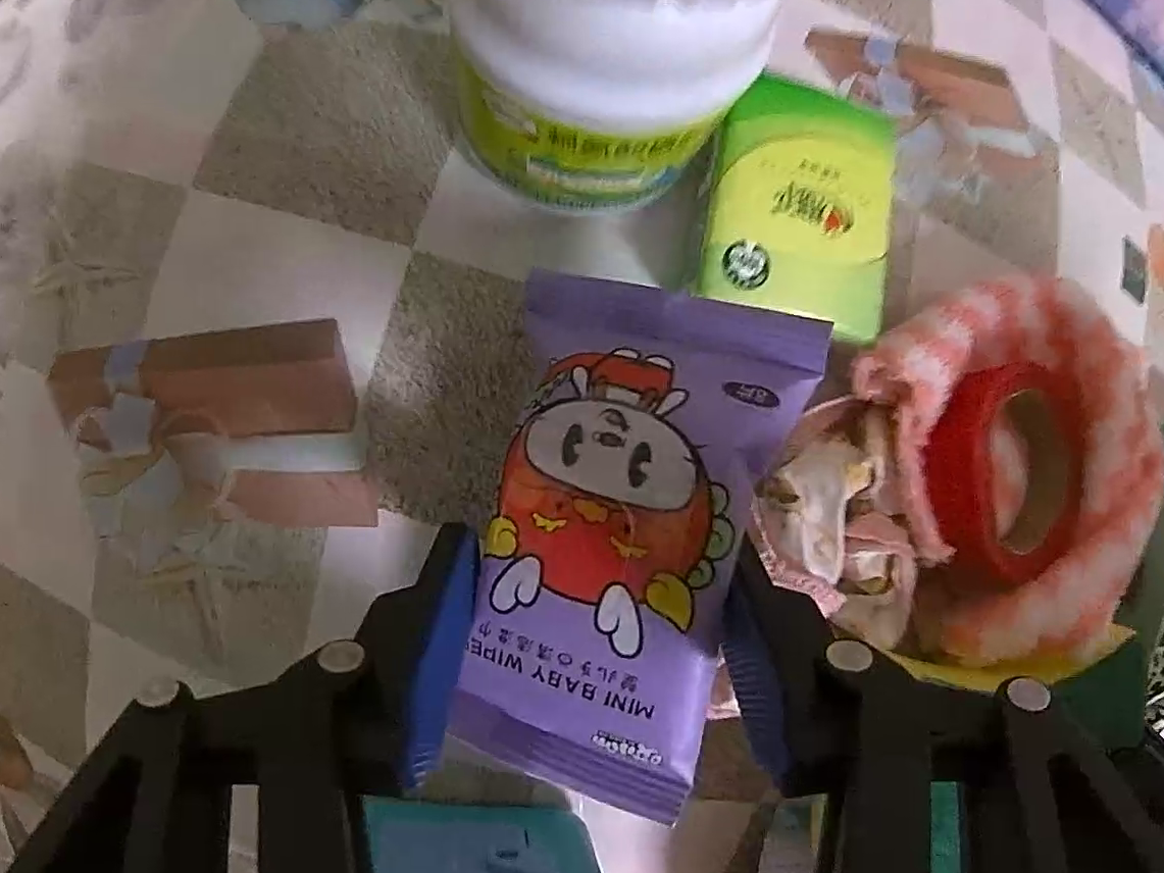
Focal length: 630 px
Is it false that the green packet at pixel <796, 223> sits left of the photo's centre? Yes.
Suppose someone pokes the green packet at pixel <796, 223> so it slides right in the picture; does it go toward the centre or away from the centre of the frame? Away from the centre.
